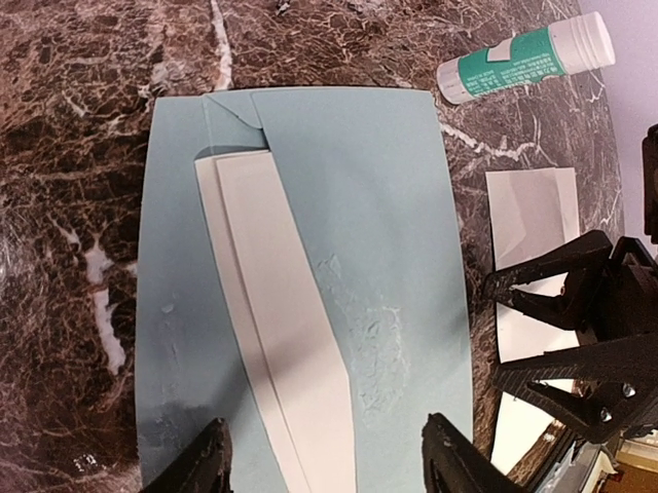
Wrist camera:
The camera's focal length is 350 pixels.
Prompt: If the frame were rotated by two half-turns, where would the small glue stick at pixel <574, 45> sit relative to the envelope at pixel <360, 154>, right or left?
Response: Right

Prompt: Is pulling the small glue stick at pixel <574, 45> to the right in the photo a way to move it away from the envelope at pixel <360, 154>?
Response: Yes

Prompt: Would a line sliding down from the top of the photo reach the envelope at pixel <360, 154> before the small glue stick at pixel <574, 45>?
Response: No

